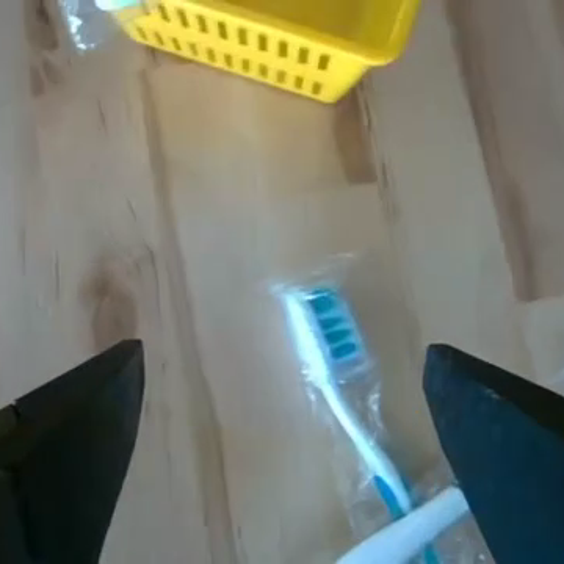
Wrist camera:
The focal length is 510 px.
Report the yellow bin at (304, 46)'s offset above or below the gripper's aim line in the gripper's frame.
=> up: 72 millimeters
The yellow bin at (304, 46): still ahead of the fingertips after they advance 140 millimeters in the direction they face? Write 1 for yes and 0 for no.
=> 0
